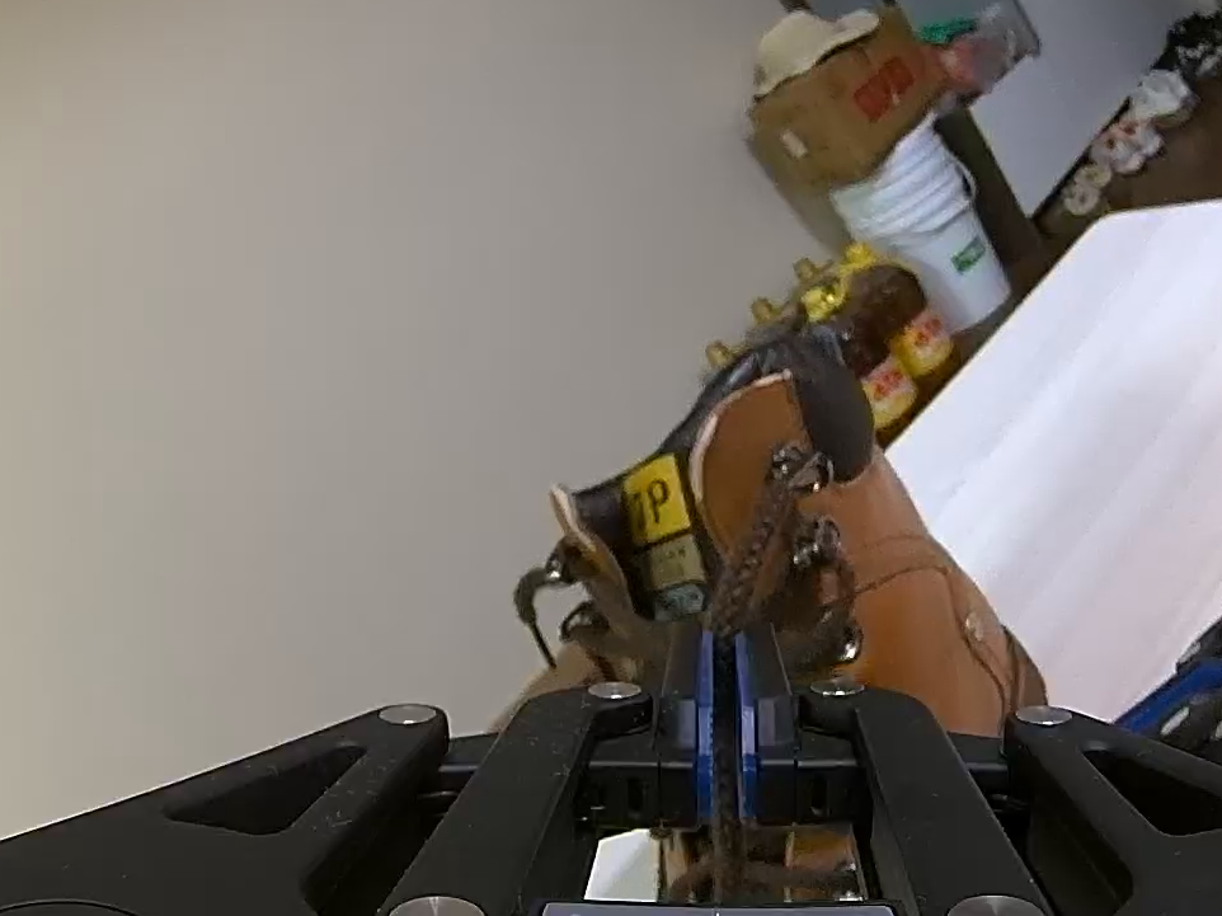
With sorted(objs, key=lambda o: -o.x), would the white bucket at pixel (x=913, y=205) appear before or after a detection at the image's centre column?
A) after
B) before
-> B
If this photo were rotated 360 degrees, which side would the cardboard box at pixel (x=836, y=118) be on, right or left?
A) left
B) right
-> B
